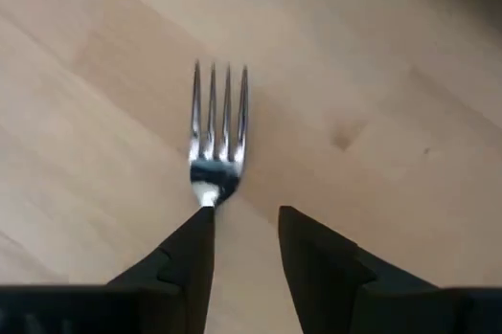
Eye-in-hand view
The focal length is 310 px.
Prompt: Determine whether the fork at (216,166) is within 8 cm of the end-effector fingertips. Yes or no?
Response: yes

